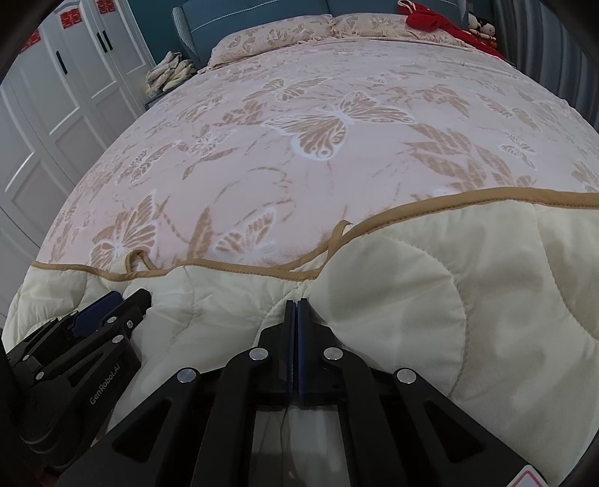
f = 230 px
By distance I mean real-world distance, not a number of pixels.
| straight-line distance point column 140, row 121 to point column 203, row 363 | 35 in. |
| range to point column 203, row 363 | 4 in. |
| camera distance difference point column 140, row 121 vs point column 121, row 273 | 17 in. |
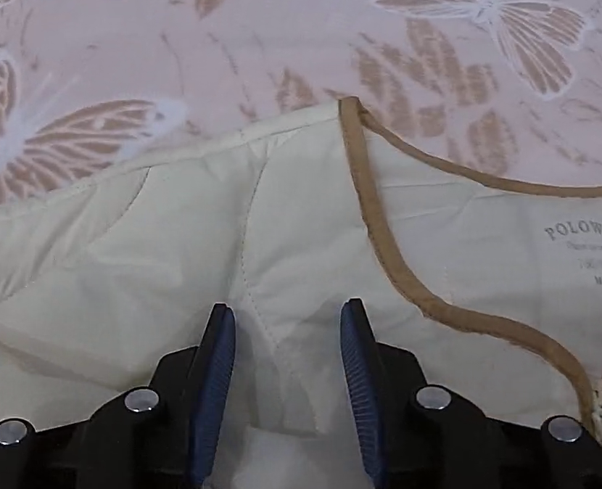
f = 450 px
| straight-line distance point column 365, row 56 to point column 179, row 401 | 7 in. |
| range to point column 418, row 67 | 8 in. |
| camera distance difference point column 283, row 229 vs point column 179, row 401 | 2 in. |
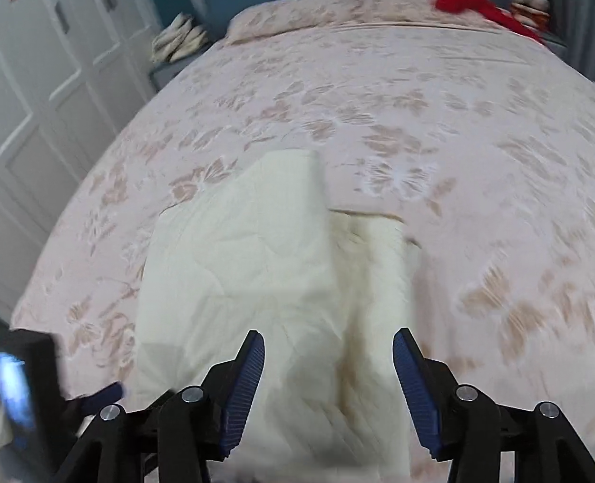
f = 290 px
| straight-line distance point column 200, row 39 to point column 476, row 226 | 77 in. |
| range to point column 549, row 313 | 9 in. |
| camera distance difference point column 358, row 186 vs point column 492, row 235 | 4 in. |
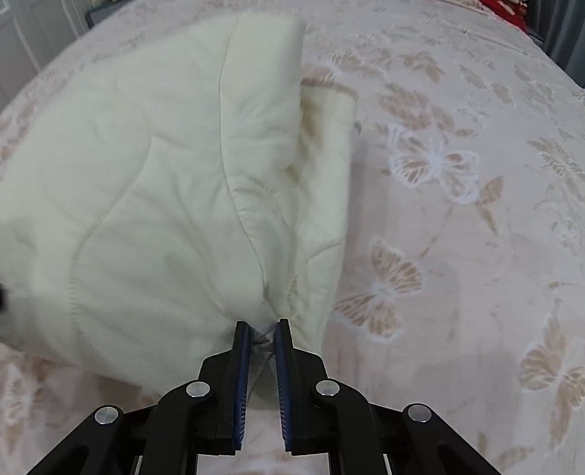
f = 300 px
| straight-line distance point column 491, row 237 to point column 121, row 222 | 11 in. |
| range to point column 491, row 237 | 9 in. |
